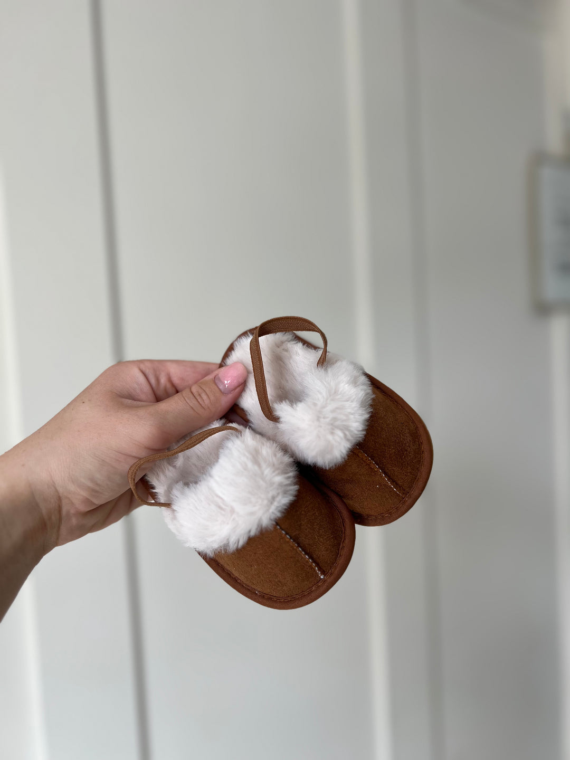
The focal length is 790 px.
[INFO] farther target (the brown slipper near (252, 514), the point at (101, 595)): The point at (101, 595)
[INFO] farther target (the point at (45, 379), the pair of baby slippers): The point at (45, 379)
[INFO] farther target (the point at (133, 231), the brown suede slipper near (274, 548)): The point at (133, 231)
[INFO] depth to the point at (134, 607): 502 millimetres
